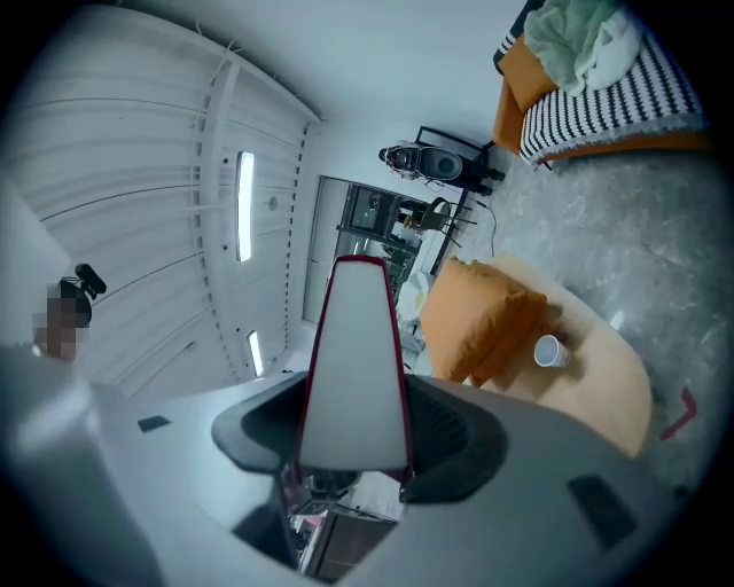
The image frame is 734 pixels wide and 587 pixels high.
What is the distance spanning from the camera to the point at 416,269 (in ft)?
10.103

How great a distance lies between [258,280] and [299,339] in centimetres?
260.2

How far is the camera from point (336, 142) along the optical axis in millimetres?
2316

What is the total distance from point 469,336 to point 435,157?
180.1cm

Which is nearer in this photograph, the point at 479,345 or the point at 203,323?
the point at 479,345

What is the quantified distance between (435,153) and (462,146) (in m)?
1.078

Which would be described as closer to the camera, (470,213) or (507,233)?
(507,233)

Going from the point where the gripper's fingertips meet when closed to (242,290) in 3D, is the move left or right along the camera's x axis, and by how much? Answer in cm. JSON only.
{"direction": "left", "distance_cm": 180.9}

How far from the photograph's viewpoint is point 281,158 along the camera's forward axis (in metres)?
2.080

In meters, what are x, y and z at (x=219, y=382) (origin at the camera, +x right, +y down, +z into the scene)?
(-2.323, 1.456, 2.207)

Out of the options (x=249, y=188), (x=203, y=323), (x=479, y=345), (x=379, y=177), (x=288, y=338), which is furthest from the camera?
(x=288, y=338)

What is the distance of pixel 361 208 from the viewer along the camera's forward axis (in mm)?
3148

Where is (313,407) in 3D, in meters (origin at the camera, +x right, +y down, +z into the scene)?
(-0.022, 0.054, 0.072)

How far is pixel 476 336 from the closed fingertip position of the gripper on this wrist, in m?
0.449

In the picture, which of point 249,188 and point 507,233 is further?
point 249,188

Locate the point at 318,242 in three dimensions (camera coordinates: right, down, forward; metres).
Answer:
(-0.903, -1.104, 3.557)

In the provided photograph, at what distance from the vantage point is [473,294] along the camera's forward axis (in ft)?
1.523

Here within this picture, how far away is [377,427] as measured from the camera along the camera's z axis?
2.69 inches

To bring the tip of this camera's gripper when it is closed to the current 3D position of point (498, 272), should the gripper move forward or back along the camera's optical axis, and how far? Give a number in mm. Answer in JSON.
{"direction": "forward", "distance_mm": 528}

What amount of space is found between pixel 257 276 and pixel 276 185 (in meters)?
1.515

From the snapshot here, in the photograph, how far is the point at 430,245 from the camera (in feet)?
9.113

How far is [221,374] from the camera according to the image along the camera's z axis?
88.67 inches

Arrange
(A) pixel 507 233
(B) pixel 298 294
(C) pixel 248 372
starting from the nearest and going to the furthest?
1. (A) pixel 507 233
2. (C) pixel 248 372
3. (B) pixel 298 294

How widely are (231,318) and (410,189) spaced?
11.282ft

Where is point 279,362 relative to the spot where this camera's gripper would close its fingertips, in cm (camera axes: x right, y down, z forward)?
(-222.9, 183.9, 423.5)

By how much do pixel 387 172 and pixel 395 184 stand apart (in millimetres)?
226

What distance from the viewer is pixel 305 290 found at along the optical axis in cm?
417.7
